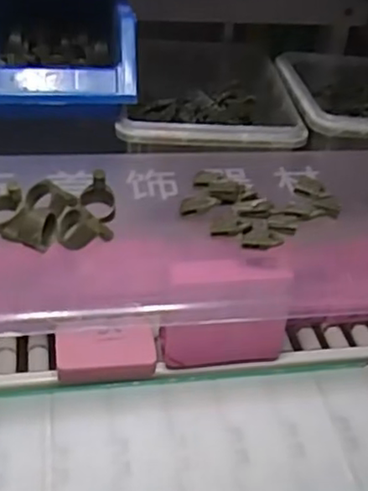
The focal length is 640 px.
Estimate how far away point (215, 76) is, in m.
0.58
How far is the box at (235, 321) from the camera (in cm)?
45.8
